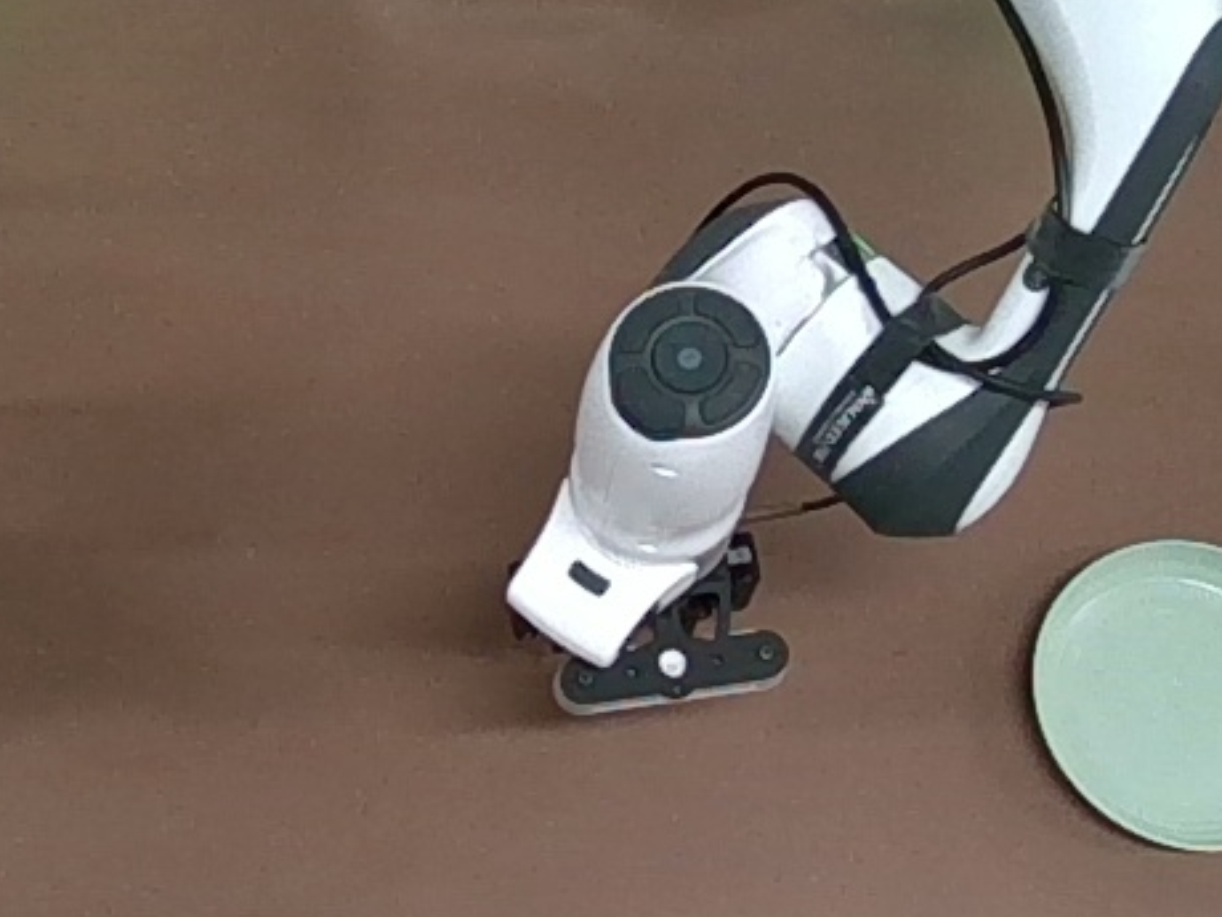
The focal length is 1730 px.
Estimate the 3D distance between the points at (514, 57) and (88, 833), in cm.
61.3
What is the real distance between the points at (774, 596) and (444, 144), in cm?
39.6
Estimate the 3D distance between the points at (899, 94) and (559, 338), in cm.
31.1
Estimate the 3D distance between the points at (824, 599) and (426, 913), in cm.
32.3
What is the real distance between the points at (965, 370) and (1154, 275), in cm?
50.7
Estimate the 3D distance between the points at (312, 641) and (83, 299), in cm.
29.4
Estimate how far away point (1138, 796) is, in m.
1.064
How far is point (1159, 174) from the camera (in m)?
0.705
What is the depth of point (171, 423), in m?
1.149
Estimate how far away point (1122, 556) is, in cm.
110.4
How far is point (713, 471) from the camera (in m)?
0.747
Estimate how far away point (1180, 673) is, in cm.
109.0
